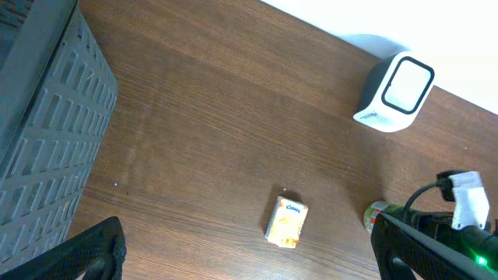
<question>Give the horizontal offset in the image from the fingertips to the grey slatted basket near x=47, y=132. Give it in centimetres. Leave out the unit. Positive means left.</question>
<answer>15.6</answer>
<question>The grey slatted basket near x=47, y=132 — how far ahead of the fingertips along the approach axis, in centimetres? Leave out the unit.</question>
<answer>10.5</answer>
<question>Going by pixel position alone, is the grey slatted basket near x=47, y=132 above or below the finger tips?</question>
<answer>above</answer>
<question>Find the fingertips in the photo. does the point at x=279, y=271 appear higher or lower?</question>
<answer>lower</answer>
